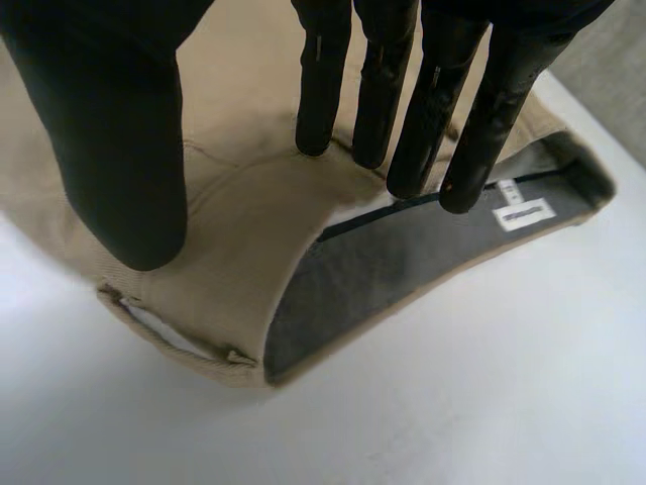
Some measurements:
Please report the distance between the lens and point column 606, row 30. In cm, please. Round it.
About 51 centimeters.
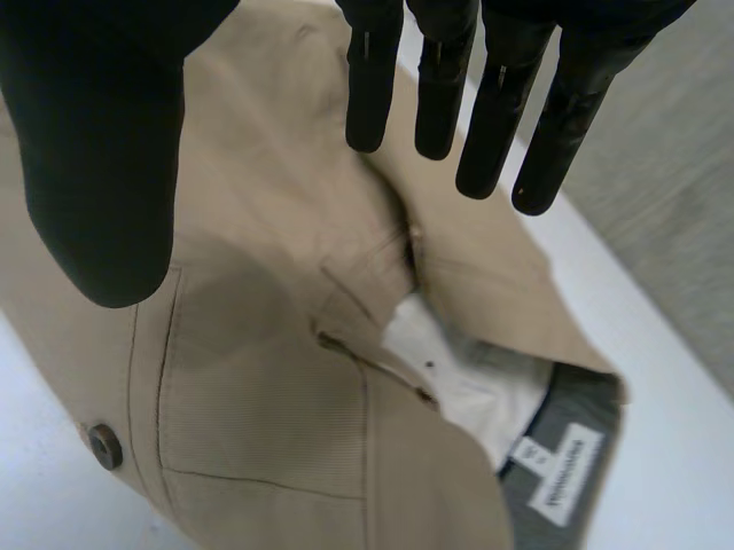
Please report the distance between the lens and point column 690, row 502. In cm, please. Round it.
About 37 centimeters.
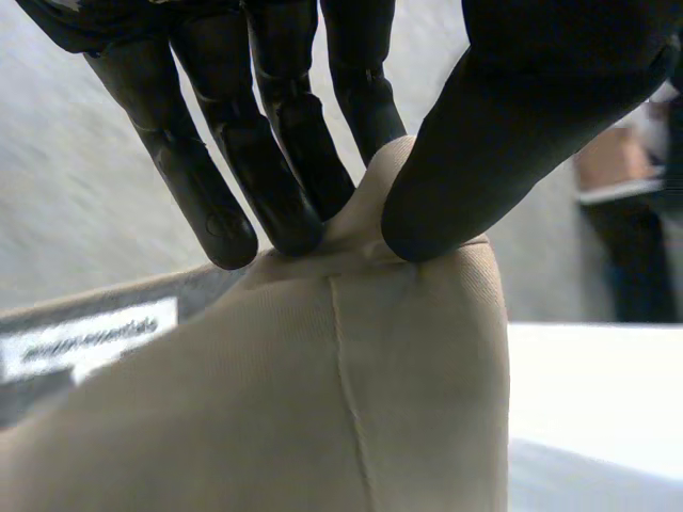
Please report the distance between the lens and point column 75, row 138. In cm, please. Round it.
About 56 centimeters.
